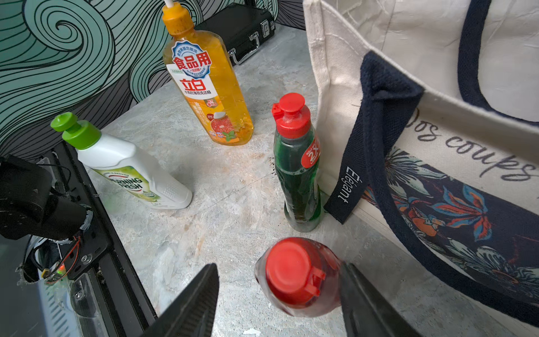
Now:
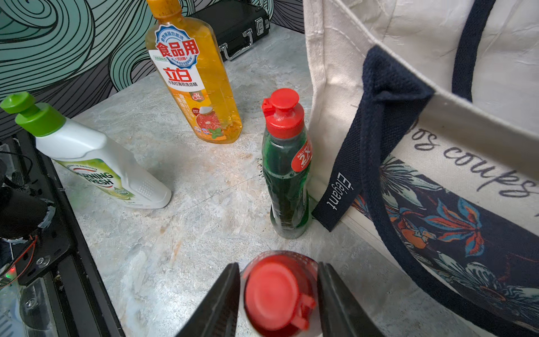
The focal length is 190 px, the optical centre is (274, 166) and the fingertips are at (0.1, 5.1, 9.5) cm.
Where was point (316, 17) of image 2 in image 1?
[317, 26]
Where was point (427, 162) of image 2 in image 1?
[430, 152]
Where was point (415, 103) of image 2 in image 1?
[409, 101]
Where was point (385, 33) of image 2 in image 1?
[388, 29]
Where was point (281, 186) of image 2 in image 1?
[292, 181]
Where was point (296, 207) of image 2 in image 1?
[308, 201]
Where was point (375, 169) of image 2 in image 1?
[380, 162]
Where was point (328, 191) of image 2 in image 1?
[339, 185]
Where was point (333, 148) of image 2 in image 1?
[340, 143]
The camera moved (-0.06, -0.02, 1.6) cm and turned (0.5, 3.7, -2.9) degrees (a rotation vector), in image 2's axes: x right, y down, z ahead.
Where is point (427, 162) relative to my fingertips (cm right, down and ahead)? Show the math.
Match in image 1: (430, 152)
Lens distortion: small
With the camera's turn undone = (430, 152) rotated by (-0.5, -3.7, 2.9) degrees = (411, 162)
Disparity in x = 411 - 427 = -16 px
Pixels from centre = 411 - 274 = 137 px
Depth = (focal length * move right - pixels from centre * move ahead) / disparity = (190 * (-0.06) - 137 * 1.6) / (-16) = (-11.4 - 219.2) / (-16) = -230.6 / (-16) = 14.4 cm
Right of the camera = (x - centre x) * depth / focal length = (427 - 274) * 14.4 / 190 = 11.6 cm
Down from the camera = (y - centre y) * depth / focal length = (162 - 166) * 14.4 / 190 = -0.3 cm
From the fingertips = (right, down, depth) - fingertips = (11.6, -0.3, 14.4) - (0.1, 5.1, 9.5) = (11.5, -5.4, 4.9) cm
Between the fingers? no
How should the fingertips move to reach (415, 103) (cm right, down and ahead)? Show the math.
Match in image 1: (409, 101)
Lens distortion: small
With the camera's turn undone = (409, 101) rotated by (-0.5, -3.7, 2.9) degrees = (394, 112)
Disparity in x = 394 - 415 = -21 px
Pixels from centre = 394 - 274 = 120 px
Depth = (focal length * move right - pixels from centre * move ahead) / disparity = (190 * (-0.06) - 120 * 1.6) / (-21) = (-11.4 - 192) / (-21) = -203.4 / (-21) = 9.7 cm
Right of the camera ≈ 7.2 cm
Down from the camera ≈ -3.0 cm
From the fingertips = (right, down, depth) - fingertips = (7.2, -3.0, 9.7) - (0.1, 5.1, 9.5) = (7.1, -8.1, 0.2) cm
Between the fingers? no
